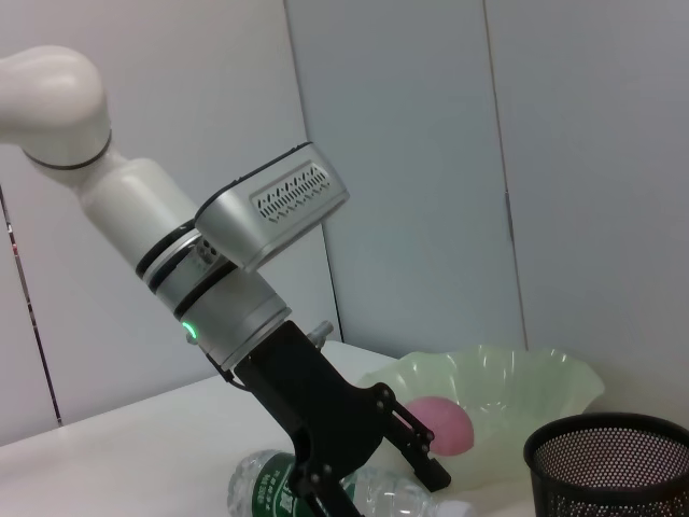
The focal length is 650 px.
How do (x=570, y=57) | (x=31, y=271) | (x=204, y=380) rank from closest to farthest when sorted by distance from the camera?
1. (x=570, y=57)
2. (x=31, y=271)
3. (x=204, y=380)

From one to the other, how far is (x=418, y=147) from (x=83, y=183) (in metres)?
0.401

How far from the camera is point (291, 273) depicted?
3.077 ft

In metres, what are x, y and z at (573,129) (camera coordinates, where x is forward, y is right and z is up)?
(0.545, 0.184, 0.108)

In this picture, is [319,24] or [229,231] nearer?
[229,231]

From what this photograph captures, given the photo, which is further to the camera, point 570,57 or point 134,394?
point 134,394

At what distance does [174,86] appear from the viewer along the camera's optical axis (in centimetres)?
83.2

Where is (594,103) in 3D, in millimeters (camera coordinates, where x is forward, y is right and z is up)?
(522, 193, 124)

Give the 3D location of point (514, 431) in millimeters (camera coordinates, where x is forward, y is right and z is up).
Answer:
(585, 145, -153)

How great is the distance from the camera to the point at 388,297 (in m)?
0.858

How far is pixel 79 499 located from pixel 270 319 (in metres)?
0.346

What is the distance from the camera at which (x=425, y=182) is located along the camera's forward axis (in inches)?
28.73

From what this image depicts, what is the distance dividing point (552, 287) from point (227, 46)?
1.728 feet

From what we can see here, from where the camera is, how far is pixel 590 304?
57.5 cm

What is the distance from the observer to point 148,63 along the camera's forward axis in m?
0.813

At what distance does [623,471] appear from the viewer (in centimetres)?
35.5

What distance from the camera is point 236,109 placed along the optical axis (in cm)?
87.3

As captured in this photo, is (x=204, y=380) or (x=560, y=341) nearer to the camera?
(x=560, y=341)

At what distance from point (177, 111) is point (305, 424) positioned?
0.584 metres

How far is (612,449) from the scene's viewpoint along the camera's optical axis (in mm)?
357

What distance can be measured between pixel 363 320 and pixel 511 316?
0.302m

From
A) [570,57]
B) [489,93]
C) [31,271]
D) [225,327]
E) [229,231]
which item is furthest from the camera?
[31,271]

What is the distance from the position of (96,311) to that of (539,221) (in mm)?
543
